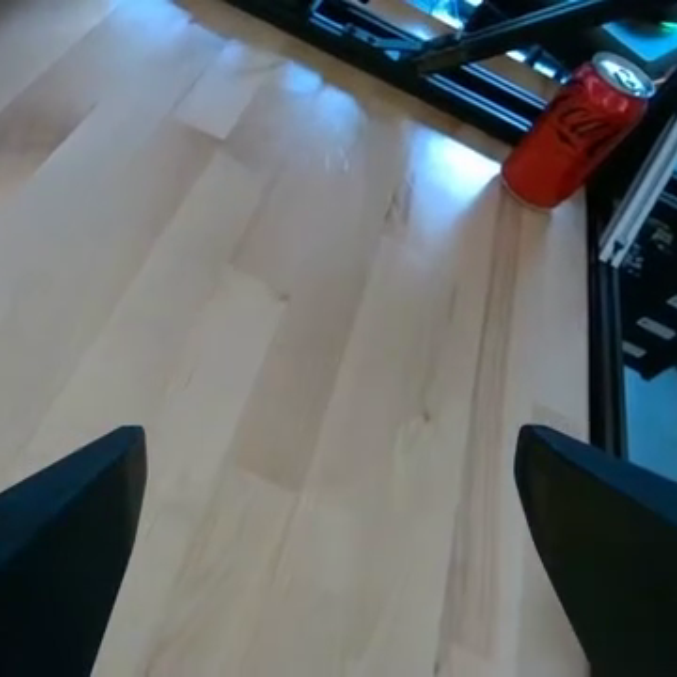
What's the grasp width for the red can located at (591, 115)? 61 millimetres or so.
